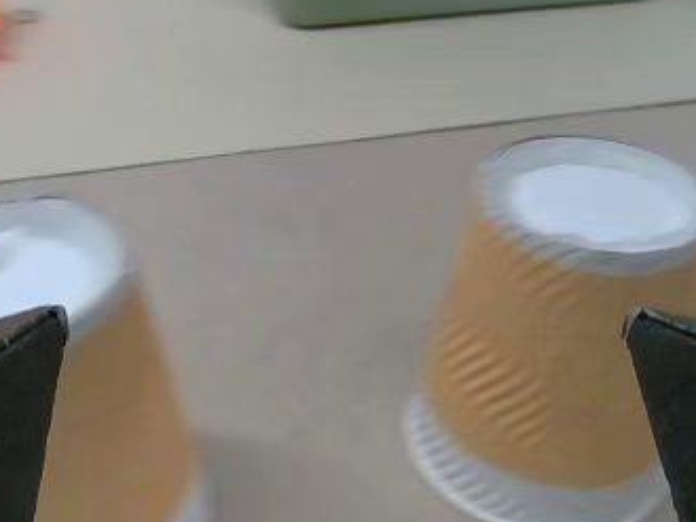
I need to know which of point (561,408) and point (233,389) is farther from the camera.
point (233,389)
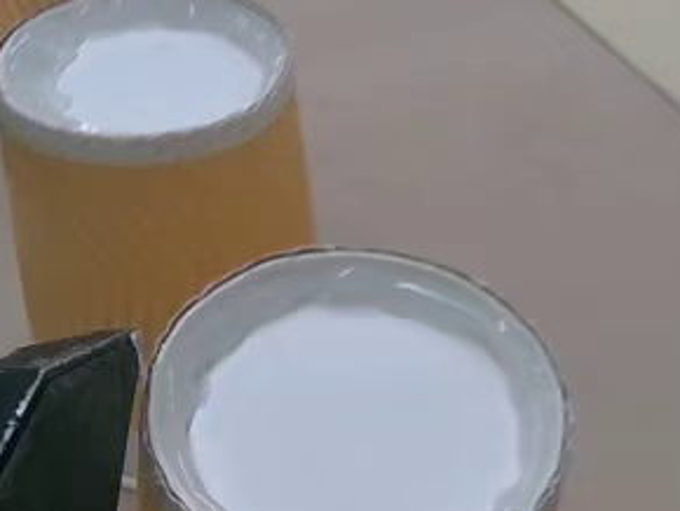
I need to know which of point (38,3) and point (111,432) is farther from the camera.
point (38,3)
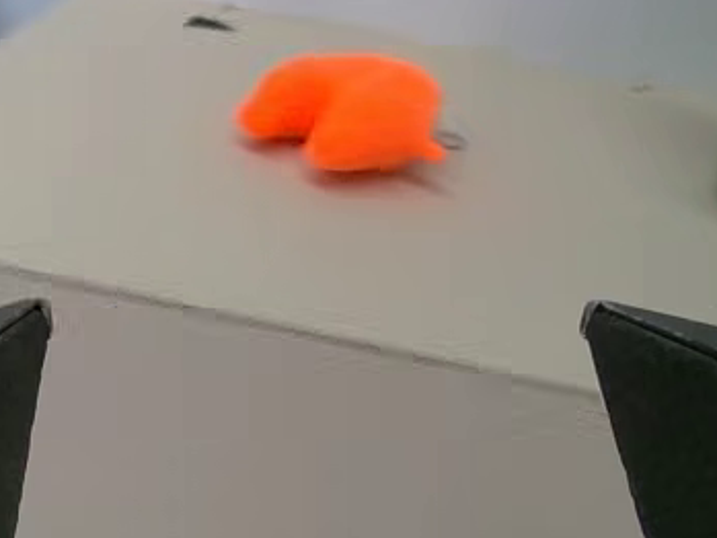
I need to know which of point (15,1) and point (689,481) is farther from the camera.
point (15,1)
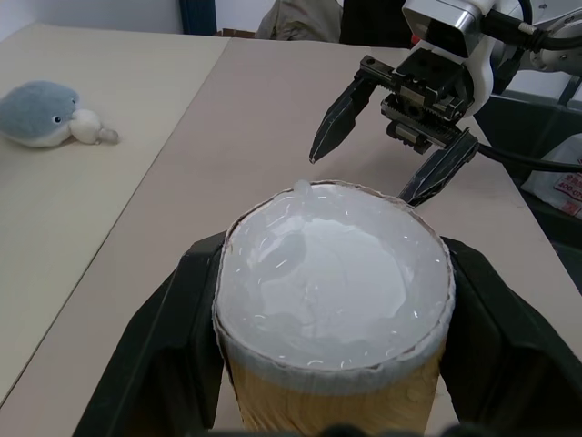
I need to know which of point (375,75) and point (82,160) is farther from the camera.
point (82,160)
